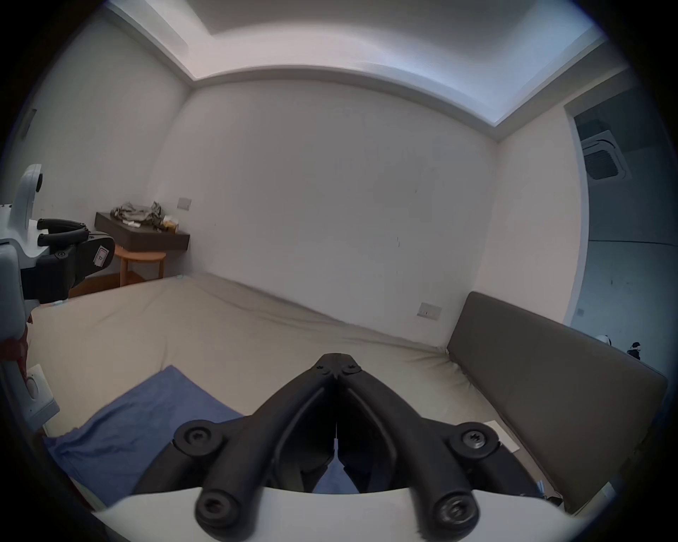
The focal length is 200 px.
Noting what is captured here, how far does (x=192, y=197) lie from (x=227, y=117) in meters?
0.794

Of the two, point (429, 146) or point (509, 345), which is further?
point (429, 146)

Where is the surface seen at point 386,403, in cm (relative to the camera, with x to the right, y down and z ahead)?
(1.8, 5.0, 6.4)

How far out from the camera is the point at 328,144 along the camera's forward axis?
49.95 inches

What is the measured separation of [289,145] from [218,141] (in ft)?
2.311

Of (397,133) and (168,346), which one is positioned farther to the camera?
(397,133)

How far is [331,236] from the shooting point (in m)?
1.334

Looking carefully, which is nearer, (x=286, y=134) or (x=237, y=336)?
(x=237, y=336)

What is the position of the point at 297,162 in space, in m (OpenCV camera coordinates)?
(-0.298, -0.787, 1.293)

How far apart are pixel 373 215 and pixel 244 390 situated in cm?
121.3

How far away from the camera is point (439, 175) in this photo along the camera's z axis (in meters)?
1.248

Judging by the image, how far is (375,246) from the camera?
1.325 meters

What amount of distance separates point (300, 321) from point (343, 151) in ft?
3.915

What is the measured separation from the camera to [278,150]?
128.9 cm

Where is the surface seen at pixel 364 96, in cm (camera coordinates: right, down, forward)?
(20.3, -141.8, 120.5)

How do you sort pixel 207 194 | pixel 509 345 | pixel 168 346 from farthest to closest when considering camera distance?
pixel 207 194
pixel 509 345
pixel 168 346

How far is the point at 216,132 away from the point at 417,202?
1817mm

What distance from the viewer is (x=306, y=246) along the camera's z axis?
1.349 meters

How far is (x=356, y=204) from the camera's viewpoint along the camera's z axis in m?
1.304

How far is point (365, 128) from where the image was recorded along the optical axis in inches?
48.85

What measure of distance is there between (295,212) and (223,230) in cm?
60.3

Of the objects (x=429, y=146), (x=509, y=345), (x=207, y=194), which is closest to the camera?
(x=509, y=345)

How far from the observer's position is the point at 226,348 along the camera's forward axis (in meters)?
0.670
